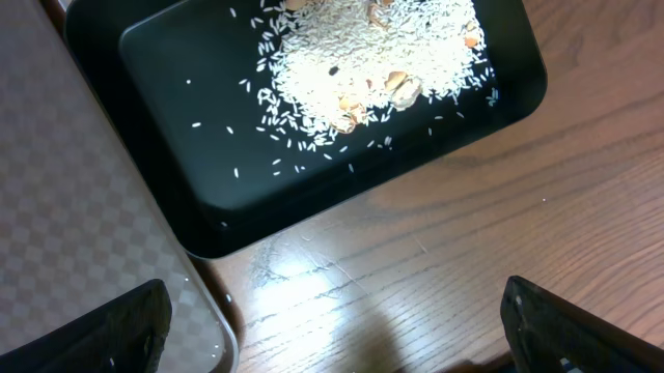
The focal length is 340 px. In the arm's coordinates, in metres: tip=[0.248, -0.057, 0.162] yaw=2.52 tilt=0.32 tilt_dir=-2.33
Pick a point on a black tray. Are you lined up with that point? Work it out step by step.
Black tray: at (188, 160)
Spot straight below the gripper: (321, 210)
Error right in the image ~ -0.102 m
Error up in the image ~ 0.035 m
Image right, in the arm's axes = (cos(yaw), sin(yaw)) = (cos(2.52), sin(2.52)) = (-0.813, 0.582)
Image up, in the arm's axes = (-sin(yaw), cos(yaw)) = (-0.582, -0.813)
Move = error right * image right + error up * image up = -0.102 * (-0.813, 0.582) + 0.035 * (-0.582, -0.813) = (0.063, -0.088) m
New position = tip + move = (0.248, -0.057) + (0.063, -0.088) = (0.311, -0.145) m
Distance to move = sqrt(0.063**2 + (-0.088)**2) = 0.108 m
Lined up (within 0.02 m)? 0.108 >= 0.02, so no
